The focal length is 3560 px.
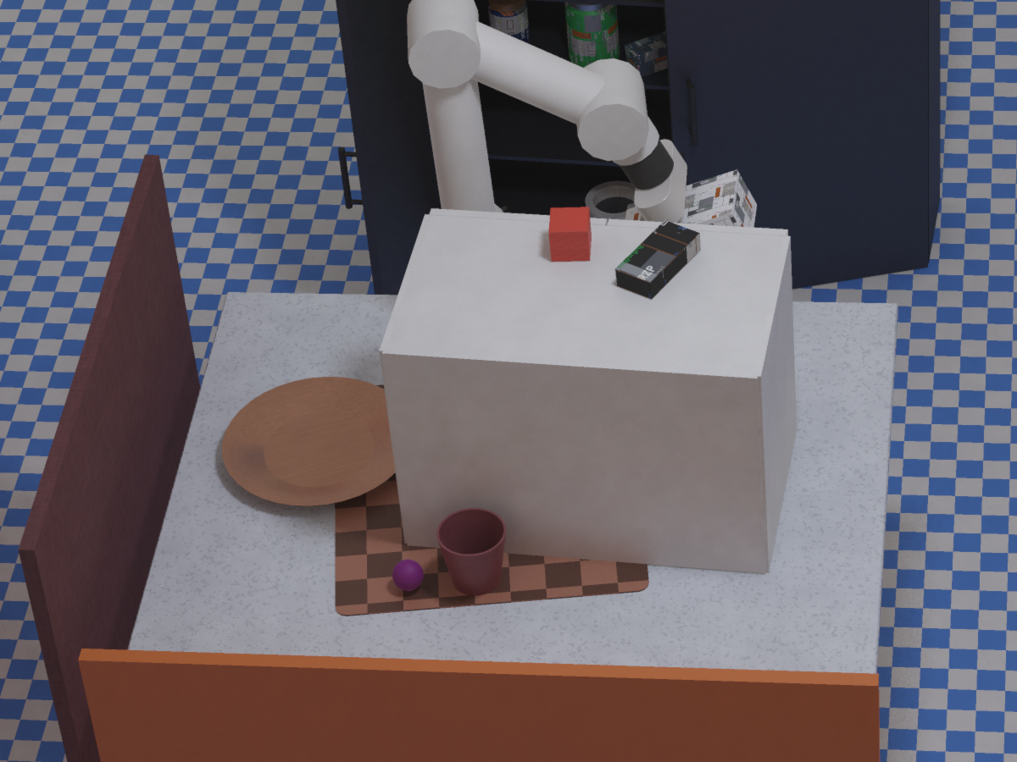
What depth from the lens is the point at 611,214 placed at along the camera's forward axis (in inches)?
236.12

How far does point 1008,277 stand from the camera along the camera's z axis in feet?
19.17

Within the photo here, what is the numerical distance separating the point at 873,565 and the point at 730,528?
193 millimetres

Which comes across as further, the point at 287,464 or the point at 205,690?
the point at 287,464

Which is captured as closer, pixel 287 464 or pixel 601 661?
pixel 601 661

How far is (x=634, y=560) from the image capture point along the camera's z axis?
451.6 centimetres

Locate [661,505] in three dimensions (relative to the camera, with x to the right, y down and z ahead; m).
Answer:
(0.191, 0.156, 4.444)

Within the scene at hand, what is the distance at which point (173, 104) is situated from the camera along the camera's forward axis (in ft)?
20.95

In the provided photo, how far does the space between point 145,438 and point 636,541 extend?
2.434ft

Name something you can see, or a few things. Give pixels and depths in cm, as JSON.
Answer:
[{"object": "cube", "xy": [569, 234], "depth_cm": 444.0}, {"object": "box", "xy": [658, 259], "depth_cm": 441.3}]

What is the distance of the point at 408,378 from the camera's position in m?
4.38

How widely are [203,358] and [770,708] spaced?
1.89 metres

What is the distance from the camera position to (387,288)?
5644 mm

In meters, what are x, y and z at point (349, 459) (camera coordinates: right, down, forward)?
(-0.210, 0.104, 4.704)

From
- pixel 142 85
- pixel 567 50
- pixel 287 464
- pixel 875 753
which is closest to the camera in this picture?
pixel 875 753

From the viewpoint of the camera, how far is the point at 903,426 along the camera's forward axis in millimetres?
5587

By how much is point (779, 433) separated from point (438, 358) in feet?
1.51

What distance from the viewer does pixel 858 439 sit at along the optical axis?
4.67 meters
